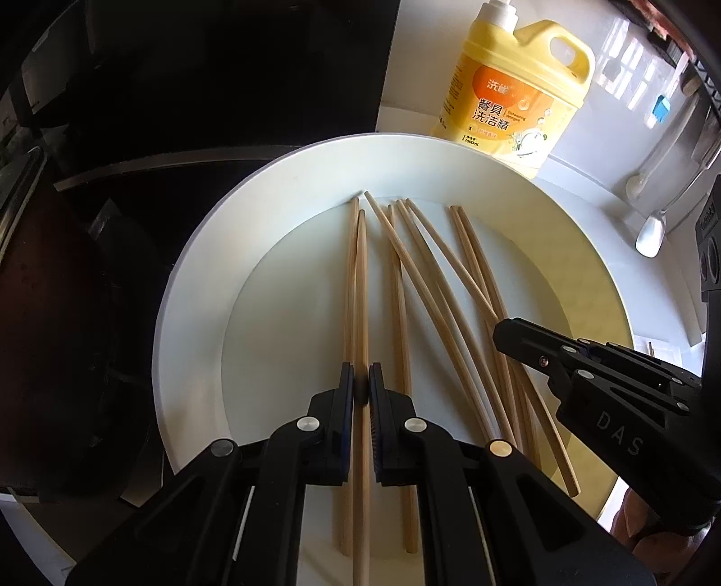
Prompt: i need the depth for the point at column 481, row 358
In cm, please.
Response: 15.8 cm.

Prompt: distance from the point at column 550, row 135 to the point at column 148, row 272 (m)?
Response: 0.374 m.

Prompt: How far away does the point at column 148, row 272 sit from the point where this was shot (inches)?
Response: 5.4 in.

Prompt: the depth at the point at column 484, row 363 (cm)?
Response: 15.7 cm.

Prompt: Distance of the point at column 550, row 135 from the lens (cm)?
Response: 20.0 cm.

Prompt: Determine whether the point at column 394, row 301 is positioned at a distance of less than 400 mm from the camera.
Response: Yes.

